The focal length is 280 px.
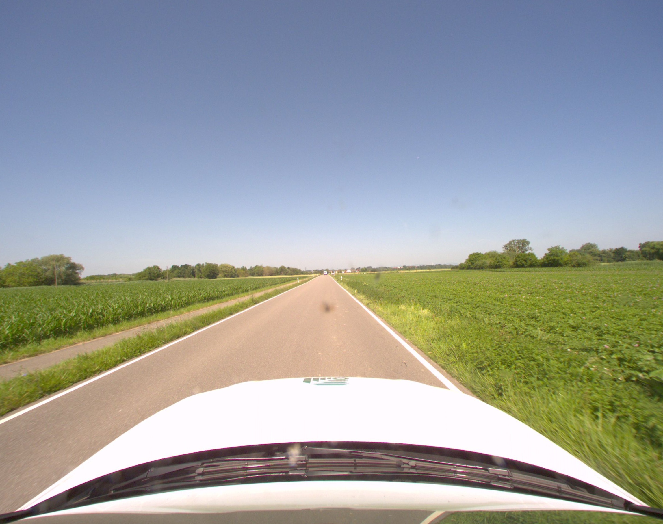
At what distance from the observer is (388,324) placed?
8.19 m

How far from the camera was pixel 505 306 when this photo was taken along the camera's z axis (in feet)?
36.1

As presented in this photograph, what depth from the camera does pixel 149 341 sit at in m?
6.59

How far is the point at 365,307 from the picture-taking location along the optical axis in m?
12.1

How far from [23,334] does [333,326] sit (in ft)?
30.9

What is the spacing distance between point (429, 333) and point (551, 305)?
7993 mm

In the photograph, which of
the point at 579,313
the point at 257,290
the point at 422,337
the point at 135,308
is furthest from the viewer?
the point at 257,290

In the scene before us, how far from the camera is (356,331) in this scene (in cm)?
726

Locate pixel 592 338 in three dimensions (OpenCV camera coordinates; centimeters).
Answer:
(525, 153, 579)

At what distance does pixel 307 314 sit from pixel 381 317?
2781mm

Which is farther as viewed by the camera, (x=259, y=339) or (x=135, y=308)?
(x=135, y=308)

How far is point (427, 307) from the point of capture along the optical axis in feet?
33.9

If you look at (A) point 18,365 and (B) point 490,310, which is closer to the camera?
(A) point 18,365

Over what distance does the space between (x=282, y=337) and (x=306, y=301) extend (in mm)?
8832

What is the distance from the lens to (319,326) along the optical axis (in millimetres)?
7850

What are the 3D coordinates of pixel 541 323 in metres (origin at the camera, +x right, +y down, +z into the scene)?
(5.35, 1.57, 7.30)

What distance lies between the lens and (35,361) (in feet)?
22.2

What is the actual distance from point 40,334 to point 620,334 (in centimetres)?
1695

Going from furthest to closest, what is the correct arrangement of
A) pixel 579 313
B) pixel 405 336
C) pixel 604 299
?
pixel 604 299 > pixel 579 313 > pixel 405 336

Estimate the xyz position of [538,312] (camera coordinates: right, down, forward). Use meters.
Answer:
(6.22, 1.52, 8.61)

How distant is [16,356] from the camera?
7.02 meters

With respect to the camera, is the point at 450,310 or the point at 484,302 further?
the point at 484,302

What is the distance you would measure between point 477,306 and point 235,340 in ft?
30.9
